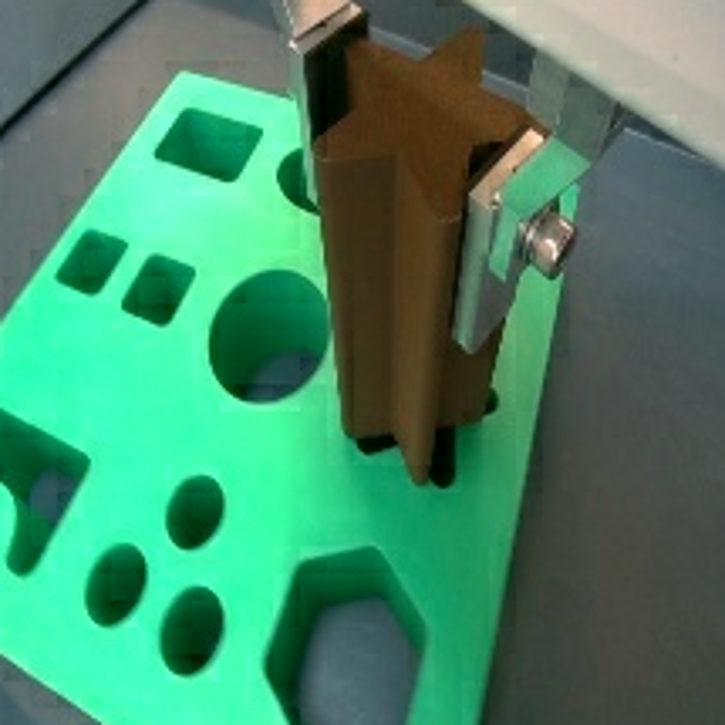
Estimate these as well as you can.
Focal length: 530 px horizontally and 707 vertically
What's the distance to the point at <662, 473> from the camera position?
about 24.2cm
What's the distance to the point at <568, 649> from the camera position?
about 21.3cm
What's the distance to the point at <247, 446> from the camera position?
about 20.5cm
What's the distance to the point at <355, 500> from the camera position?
about 19.3cm
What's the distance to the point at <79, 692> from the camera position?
about 17.1cm
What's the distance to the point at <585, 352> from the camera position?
about 27.2cm
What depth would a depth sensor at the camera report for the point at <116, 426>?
about 21.2cm
